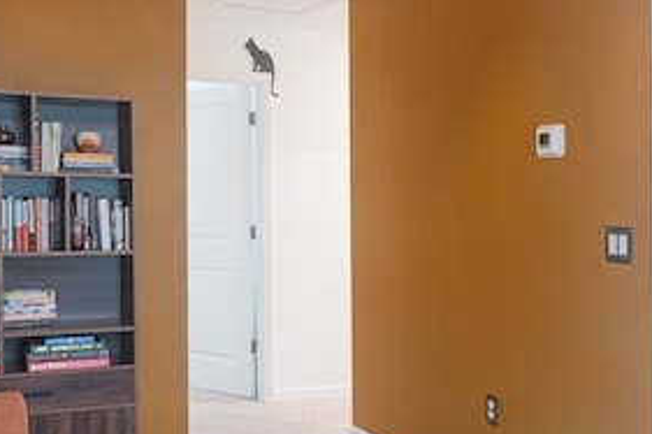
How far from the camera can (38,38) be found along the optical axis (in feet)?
11.9

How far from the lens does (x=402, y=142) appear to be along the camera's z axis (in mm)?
4270

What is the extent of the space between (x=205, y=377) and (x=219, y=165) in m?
1.51

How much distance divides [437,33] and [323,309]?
8.02 feet

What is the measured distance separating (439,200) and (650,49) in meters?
1.41

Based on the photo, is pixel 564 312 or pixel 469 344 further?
pixel 469 344

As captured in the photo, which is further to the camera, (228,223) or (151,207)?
(228,223)

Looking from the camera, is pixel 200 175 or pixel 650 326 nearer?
pixel 650 326

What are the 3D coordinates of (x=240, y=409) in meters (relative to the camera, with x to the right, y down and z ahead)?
(-0.55, 1.24, 5.38)

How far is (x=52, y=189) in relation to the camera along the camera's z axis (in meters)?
3.66

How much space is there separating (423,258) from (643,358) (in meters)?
1.47

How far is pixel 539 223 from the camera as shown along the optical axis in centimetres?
329

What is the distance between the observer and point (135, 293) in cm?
367

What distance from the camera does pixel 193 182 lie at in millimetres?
6015

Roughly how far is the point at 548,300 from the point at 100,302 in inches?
76.8

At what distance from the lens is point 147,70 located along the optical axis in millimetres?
3839

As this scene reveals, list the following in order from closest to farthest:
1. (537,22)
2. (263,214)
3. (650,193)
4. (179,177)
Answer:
(650,193), (537,22), (179,177), (263,214)

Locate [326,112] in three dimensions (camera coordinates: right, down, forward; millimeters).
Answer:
(2, -724, 5779)

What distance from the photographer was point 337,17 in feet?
17.5

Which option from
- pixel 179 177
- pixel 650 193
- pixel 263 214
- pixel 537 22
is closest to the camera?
pixel 650 193

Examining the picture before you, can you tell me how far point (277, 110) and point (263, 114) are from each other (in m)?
0.10

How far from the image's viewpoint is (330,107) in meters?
5.79

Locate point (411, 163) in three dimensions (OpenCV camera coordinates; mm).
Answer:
(434, -269, 4192)
